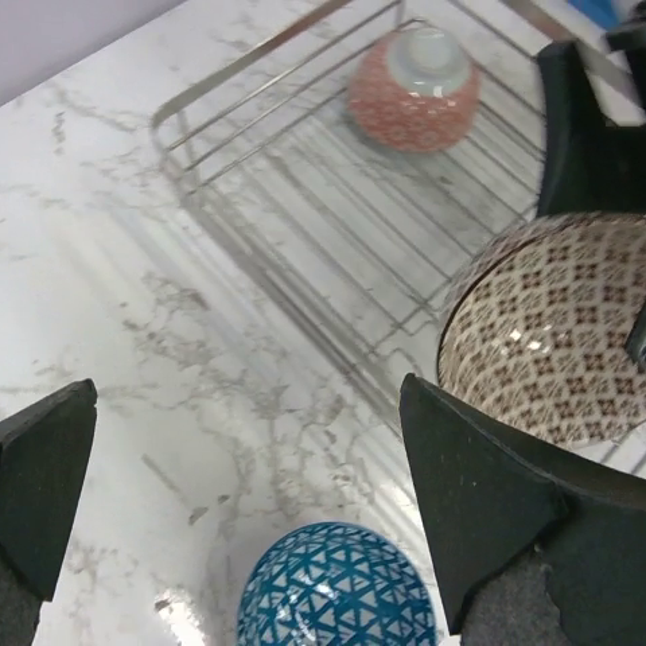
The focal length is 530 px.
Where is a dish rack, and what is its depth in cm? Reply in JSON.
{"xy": [350, 229], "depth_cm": 45.9}
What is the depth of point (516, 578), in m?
0.084
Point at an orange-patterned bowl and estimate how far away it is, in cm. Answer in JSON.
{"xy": [413, 86], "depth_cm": 42.0}
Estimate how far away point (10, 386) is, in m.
0.397
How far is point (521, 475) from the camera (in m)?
0.081
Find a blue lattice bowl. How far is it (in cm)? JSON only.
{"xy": [333, 584], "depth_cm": 30.0}
